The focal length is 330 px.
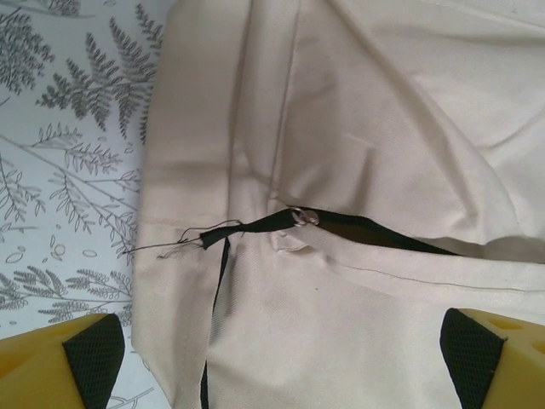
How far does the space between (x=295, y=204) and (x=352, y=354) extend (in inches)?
4.25

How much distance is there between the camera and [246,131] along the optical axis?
194 millimetres

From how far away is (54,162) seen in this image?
200 mm

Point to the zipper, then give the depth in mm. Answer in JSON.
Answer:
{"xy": [375, 232], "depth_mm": 180}

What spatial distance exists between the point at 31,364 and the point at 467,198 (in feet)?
0.670

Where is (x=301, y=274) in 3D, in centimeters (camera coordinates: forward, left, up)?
(20.8, -1.6, -4.4)

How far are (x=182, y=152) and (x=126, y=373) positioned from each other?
14.4 centimetres

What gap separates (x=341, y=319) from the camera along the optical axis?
0.213 metres

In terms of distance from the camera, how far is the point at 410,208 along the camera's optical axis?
184mm

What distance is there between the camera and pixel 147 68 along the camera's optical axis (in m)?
0.217

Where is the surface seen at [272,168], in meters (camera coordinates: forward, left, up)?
(0.195, 0.002, 0.022)

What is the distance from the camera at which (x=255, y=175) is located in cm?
19.6

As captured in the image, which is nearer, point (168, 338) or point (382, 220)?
point (382, 220)

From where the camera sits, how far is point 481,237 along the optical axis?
0.631 feet

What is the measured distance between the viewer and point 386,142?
186mm

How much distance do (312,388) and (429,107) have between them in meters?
0.188

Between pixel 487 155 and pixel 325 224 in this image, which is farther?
pixel 487 155
